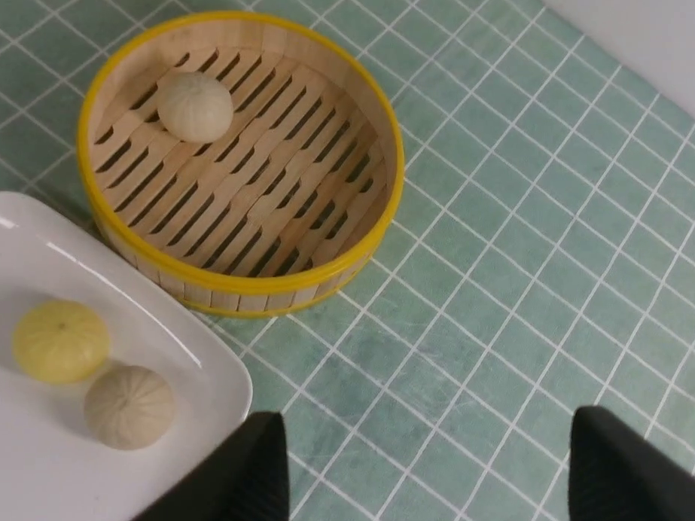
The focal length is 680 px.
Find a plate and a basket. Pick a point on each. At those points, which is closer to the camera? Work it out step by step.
Plate: at (11, 475), depth ≈ 41.8 cm
Basket: at (245, 217), depth ≈ 49.8 cm
Depths: 41.8 < 49.8
Answer: plate
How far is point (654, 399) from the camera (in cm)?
55.8
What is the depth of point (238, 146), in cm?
51.6
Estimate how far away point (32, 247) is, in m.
0.461
